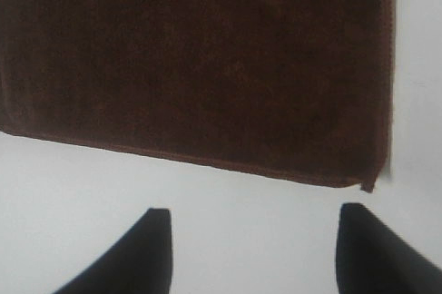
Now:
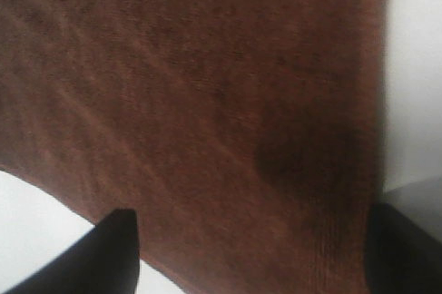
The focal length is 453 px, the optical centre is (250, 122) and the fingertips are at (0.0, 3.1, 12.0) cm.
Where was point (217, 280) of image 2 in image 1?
[267, 150]
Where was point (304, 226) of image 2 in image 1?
[343, 77]
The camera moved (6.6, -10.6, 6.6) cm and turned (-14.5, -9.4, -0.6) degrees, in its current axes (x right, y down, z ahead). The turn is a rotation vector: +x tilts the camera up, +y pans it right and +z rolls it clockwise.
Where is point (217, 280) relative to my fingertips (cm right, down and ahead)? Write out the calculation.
Match in image 1: (267, 150)
Lens distortion: small
Corrected for the turn = (267, 150) rotated by (14.5, 9.4, 0.6) degrees = (344, 34)
Shift in y = 34 - 280 = -246 px
Pixels from centre = 34 - 122 = -88 px
Depth = (focal length * move down - pixels from centre * move ahead) / shift = (453 * (-10.6) - (-88) * 6.6) / (-246) = (-4801.8 - (-580.8)) / (-246) = -4221 / (-246) = 17.2 cm
Right of the camera = (x - centre x) * depth / focal length = (217 - 250) * 17.2 / 453 = -1.3 cm
Down from the camera = (y - centre y) * depth / focal length = (280 - 122) * 17.2 / 453 = 6.0 cm
Offset = (right, down, depth) - fingertips = (-1.3, 6.0, 17.2) - (0.0, 3.1, 12.0) = (-1.3, 2.9, 5.2) cm
Between the fingers? no
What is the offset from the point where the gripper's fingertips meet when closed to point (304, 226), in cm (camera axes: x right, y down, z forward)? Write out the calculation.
Match in image 1: (343, 77)
Lens distortion: small
Corrected for the turn = (343, 77) rotated by (14.5, 9.4, 0.6) degrees = (434, -49)
Shift in y = -49 - 226 = -275 px
Pixels from centre = -49 - 122 = -171 px
Depth = (focal length * move down - pixels from centre * move ahead) / shift = (453 * (-10.6) - (-171) * 6.6) / (-275) = (-4801.8 - (-1128.6)) / (-275) = -3673.2 / (-275) = 13.4 cm
Right of the camera = (x - centre x) * depth / focal length = (304 - 250) * 13.4 / 453 = 1.6 cm
Down from the camera = (y - centre y) * depth / focal length = (226 - 122) * 13.4 / 453 = 3.1 cm
Offset = (right, down, depth) - fingertips = (1.6, 3.1, 13.4) - (0.0, 3.1, 12.0) = (1.6, 0.0, 1.4) cm
Between the fingers? maybe
